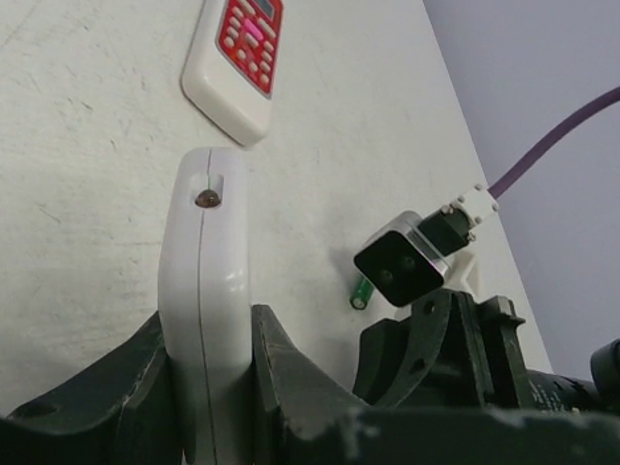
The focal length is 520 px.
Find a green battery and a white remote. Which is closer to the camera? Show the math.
Green battery: at (361, 296), depth ~ 31.7 cm
White remote: at (204, 276), depth ~ 8.9 cm
Depths: 8.9 < 31.7
Closer: white remote
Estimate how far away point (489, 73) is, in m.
0.717
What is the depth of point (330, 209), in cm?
33.5
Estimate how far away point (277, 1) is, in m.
0.333
